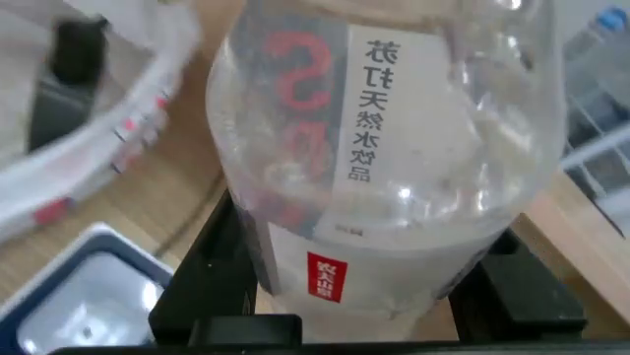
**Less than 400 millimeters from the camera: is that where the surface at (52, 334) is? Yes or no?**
yes

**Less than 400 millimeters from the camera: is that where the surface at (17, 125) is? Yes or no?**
yes

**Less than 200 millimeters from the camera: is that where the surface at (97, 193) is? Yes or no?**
no

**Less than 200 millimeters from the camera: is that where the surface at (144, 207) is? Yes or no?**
no

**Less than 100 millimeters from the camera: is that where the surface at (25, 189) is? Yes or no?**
no

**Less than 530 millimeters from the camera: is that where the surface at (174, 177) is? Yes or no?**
yes

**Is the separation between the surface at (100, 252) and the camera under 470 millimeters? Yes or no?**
yes

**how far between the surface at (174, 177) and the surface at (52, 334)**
About 195 millimeters.

